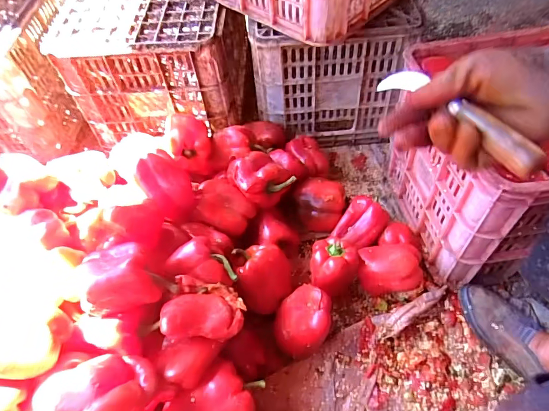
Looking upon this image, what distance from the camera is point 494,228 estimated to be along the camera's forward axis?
54.5cm

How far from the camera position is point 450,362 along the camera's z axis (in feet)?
2.08

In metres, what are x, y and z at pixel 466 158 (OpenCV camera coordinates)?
(0.168, -0.041, 0.333)

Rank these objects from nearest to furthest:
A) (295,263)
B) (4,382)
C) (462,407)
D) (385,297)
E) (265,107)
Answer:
(4,382) < (462,407) < (385,297) < (295,263) < (265,107)

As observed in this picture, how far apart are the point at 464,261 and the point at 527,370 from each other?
0.601 feet

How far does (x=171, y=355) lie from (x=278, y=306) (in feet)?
0.69

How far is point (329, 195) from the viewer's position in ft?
2.50

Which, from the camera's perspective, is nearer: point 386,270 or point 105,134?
point 386,270

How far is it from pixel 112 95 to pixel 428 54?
0.64 metres

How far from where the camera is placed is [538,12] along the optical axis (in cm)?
121.0

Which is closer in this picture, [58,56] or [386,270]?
[386,270]

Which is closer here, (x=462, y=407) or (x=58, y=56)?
(x=462, y=407)

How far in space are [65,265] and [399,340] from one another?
538 mm

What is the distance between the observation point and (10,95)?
819 millimetres

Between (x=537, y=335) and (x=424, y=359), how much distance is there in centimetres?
17.2

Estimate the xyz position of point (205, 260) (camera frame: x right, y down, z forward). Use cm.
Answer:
(-10.0, 8.0, 56.2)

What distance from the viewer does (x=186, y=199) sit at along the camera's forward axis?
0.68 m

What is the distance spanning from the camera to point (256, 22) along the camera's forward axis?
74.8cm

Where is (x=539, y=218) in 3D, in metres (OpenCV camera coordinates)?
(0.384, 0.018, 0.547)

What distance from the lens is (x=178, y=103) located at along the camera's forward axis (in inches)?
33.66

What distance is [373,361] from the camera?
638 mm

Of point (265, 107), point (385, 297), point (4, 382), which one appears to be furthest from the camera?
point (265, 107)

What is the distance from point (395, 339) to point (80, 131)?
0.90 m
